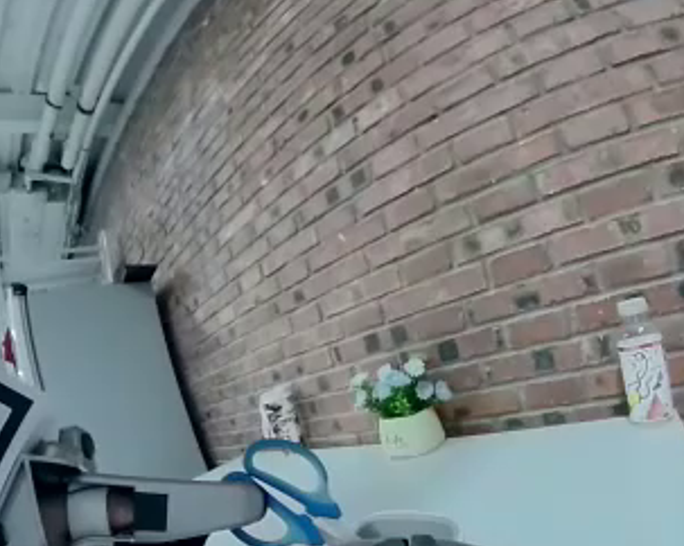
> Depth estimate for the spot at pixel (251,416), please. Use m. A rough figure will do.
1.07 metres
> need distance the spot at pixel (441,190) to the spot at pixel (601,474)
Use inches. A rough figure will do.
21 inches
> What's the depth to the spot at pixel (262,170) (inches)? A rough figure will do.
38 inches
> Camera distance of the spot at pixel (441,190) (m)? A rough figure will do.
0.63 metres
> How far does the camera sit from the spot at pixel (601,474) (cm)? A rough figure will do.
26 centimetres
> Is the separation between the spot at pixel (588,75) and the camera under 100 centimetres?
yes
